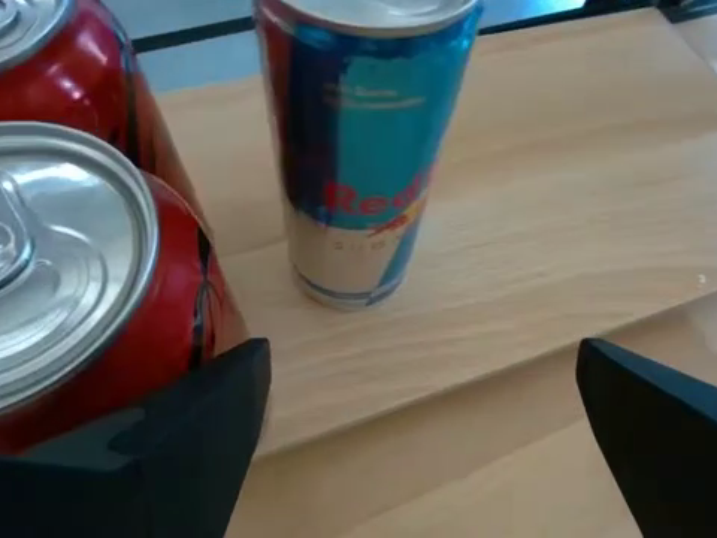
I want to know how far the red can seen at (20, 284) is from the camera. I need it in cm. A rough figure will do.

About 8 cm.

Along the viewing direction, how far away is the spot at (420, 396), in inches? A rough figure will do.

Estimated at 8 in.

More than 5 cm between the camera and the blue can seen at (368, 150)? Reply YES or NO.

YES

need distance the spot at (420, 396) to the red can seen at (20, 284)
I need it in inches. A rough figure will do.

Approximately 6 in.

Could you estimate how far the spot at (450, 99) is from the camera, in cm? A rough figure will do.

The depth is 12 cm.

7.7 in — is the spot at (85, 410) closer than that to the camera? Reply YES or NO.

YES

